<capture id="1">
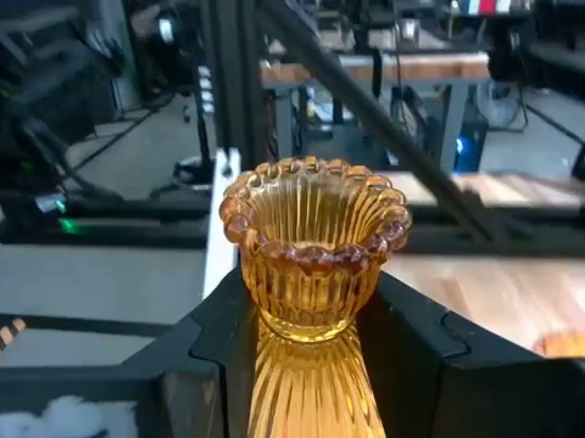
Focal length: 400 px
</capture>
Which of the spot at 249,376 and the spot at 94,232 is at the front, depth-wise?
the spot at 249,376

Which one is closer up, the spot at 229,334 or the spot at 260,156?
the spot at 229,334

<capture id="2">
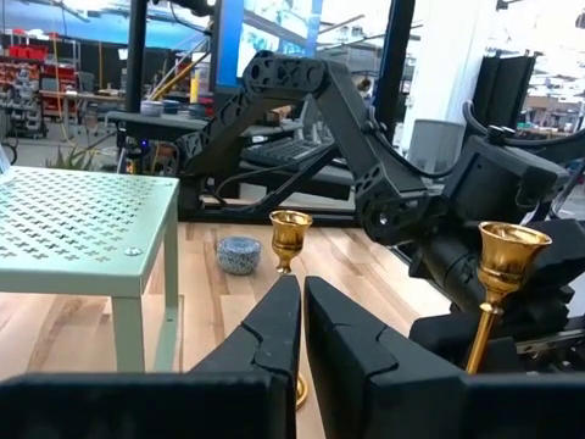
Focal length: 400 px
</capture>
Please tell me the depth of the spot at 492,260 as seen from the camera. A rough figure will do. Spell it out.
twenty centimetres

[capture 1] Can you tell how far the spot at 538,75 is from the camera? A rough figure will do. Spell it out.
forty-five centimetres

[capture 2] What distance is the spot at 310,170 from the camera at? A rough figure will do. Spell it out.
eighty-seven centimetres

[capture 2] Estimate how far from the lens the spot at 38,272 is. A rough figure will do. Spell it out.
nineteen centimetres

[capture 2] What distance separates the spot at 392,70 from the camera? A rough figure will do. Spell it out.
seventy-six centimetres

